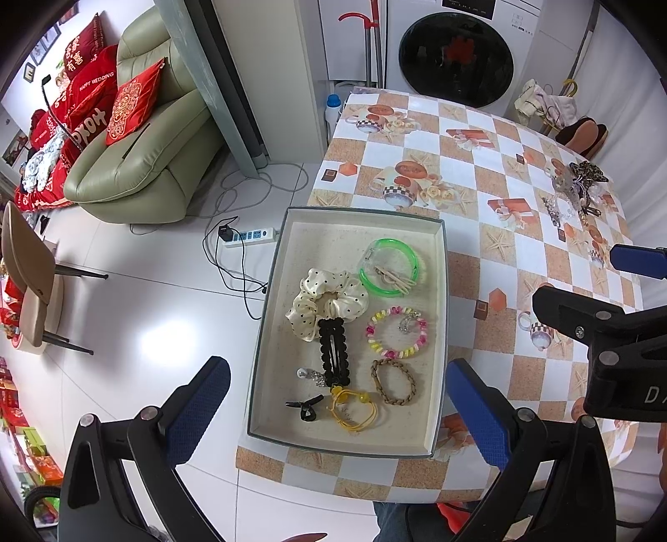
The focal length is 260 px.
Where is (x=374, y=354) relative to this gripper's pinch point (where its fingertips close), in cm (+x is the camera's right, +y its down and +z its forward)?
(4.5, 4.7, 16.4)

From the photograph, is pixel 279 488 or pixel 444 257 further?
pixel 279 488

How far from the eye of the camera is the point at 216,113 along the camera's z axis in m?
0.730

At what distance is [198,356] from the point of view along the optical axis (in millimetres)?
882

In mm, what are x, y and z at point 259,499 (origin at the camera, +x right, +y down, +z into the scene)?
(-293, 811, 687)

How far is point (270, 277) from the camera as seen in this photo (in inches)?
11.96

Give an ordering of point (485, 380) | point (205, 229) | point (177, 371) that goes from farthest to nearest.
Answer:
1. point (205, 229)
2. point (177, 371)
3. point (485, 380)

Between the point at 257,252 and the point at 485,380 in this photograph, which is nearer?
the point at 485,380

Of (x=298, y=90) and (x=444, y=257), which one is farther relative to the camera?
(x=298, y=90)

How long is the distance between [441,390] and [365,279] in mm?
159

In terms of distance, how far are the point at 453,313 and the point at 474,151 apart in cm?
32.2

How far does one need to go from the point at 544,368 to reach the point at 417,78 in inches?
43.80

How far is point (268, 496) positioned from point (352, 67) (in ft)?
5.880

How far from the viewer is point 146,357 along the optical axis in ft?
2.921

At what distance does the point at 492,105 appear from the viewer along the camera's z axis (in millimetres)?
796

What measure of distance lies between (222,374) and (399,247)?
0.929 feet

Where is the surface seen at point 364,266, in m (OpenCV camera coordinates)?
(0.034, -0.023, 0.321)

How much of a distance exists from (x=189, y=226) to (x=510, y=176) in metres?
1.242

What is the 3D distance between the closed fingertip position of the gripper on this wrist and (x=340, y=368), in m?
0.164

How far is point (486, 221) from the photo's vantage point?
1.136 feet

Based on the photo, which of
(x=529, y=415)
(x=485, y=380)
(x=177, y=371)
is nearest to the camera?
(x=529, y=415)

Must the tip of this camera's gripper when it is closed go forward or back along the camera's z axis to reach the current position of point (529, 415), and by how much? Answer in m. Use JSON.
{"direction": "back", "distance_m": 0.070}

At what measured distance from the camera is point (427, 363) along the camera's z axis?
0.947 feet

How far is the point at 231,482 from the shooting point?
71.1cm

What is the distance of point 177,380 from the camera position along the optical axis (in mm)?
856

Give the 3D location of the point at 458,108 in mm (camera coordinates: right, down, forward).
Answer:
(274, -395, 429)

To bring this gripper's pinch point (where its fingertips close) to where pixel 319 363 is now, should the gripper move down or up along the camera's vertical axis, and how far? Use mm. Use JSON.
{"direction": "down", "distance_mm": 58}
